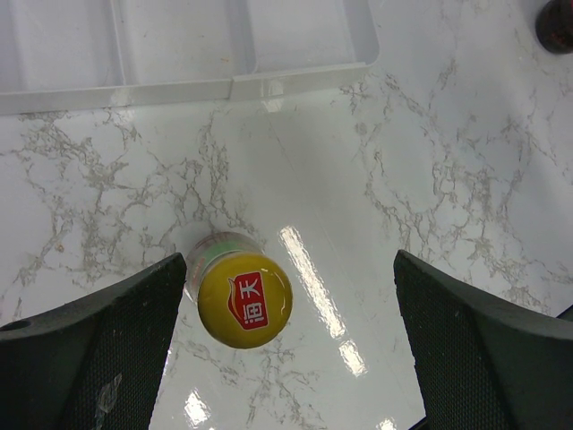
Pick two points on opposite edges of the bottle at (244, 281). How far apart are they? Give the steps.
True span ≈ 3.1 cm
Opposite edges: (202, 322), (269, 258)
Span in the image = sqrt((269 - 202)^2 + (322 - 258)^2) = 93 px
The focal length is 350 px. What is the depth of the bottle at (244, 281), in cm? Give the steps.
Depth = focal length * true span / span in the image = 350 * 3.1 / 93 = 11.7 cm
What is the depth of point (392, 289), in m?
0.34
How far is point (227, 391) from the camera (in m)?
0.30
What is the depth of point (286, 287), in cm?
12.3
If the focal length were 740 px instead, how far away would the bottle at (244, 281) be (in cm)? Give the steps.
Depth = focal length * true span / span in the image = 740 * 3.1 / 93 = 24.7 cm
